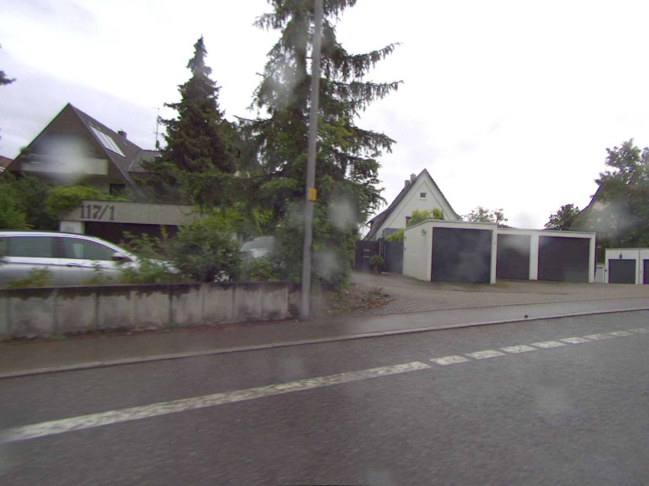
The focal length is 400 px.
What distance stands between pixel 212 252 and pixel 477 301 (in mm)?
6520

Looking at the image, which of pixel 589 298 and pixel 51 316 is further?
pixel 589 298

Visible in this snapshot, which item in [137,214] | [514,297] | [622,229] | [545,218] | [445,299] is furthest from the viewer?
[545,218]

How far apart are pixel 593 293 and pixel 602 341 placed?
7077 mm

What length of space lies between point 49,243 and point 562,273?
2124 centimetres

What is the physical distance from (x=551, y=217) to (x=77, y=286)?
155 ft

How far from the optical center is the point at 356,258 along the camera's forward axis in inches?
913

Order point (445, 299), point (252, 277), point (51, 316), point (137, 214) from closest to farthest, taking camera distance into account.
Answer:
1. point (51, 316)
2. point (252, 277)
3. point (445, 299)
4. point (137, 214)

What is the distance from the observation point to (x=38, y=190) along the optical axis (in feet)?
52.7

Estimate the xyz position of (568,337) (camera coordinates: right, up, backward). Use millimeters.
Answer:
(3959, -1463, -6412)

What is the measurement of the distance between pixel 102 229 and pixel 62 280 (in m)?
9.36

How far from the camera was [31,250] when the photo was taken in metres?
5.96

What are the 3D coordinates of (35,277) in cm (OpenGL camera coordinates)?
(-408, -47, -570)

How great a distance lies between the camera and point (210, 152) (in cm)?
2287

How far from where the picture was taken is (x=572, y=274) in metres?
19.9

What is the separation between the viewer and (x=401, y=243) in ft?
75.7

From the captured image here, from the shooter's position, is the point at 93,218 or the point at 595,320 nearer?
the point at 595,320

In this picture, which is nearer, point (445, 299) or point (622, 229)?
point (445, 299)

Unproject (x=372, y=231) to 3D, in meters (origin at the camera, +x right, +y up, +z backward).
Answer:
(4.24, 1.02, -35.28)

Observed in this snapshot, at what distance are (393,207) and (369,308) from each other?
27.9m

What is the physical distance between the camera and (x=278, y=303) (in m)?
7.07

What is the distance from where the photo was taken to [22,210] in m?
16.0

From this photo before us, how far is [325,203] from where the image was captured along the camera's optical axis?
29.0ft
